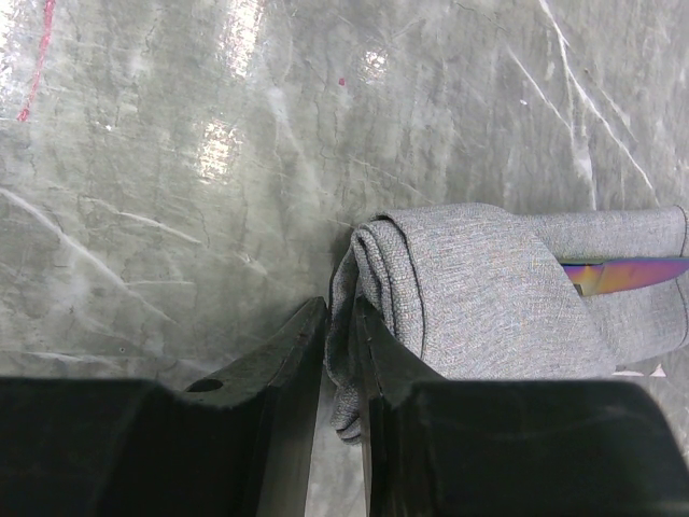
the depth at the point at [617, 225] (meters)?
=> Estimated at 0.223 m.
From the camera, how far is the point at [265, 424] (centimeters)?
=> The depth is 6.7 cm.
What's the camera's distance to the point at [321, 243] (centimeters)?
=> The depth is 14.9 cm.
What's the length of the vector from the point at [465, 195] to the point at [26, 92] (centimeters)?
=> Around 15.1 cm.
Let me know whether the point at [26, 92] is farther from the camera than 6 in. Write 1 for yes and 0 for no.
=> 0
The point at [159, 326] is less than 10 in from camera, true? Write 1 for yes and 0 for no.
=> 1
